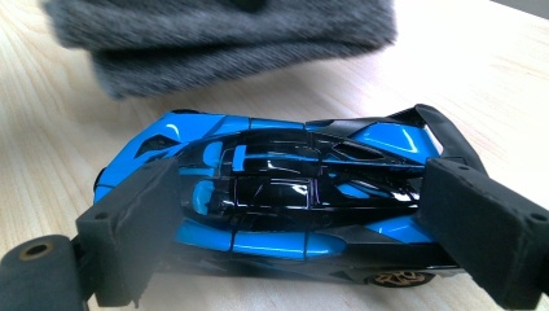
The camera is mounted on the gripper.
(1) How far back from the lens is the cloth at 220,33 in m? A rough figure will do.
Solution: 0.13 m
(2) How far off is the surface at 285,284 from whoever took this picture in m? A rough figure will do.
Solution: 0.11 m
(3) What is the distance between the camera and the car at 279,188 in m? A rough figure will do.
Solution: 0.10 m
(4) Tell me the distance from the viewpoint to the surface at 355,275. (in m) A rough figure will do.
Solution: 0.10 m
